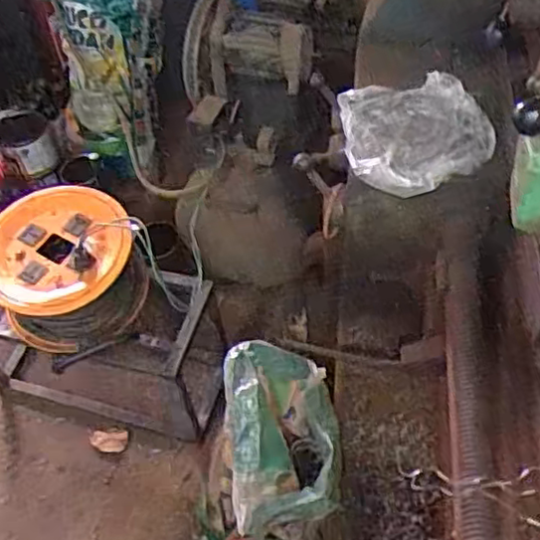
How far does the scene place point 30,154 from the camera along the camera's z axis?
188.1cm

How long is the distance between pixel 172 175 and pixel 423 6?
3.034 feet

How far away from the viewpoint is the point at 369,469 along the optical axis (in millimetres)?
1095

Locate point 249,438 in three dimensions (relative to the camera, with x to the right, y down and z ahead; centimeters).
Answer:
(-3.1, 24.7, 101.9)

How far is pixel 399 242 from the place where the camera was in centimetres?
99.5

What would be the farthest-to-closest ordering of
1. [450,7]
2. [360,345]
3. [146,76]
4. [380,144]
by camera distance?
[146,76], [360,345], [450,7], [380,144]

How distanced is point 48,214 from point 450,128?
2.402 ft

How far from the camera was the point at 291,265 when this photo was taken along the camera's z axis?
4.913 feet

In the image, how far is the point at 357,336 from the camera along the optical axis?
4.016 ft

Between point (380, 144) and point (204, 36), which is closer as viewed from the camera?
point (380, 144)

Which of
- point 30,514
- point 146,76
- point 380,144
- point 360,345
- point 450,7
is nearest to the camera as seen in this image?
point 380,144

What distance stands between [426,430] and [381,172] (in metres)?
0.459

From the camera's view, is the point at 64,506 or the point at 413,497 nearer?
the point at 413,497

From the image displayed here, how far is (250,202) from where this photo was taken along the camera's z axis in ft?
4.561

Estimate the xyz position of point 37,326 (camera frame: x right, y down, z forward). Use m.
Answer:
(-0.440, 0.107, 1.295)

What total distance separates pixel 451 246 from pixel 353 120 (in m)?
0.227

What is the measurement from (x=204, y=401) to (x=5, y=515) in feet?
1.553

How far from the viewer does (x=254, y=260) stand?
1520 millimetres

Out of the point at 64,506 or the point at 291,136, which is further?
the point at 64,506

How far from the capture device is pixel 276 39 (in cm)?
121.3

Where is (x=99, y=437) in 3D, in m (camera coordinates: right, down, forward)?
(-0.380, 0.372, 1.542)

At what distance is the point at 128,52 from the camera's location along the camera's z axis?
1668mm

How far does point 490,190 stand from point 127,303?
0.702 metres
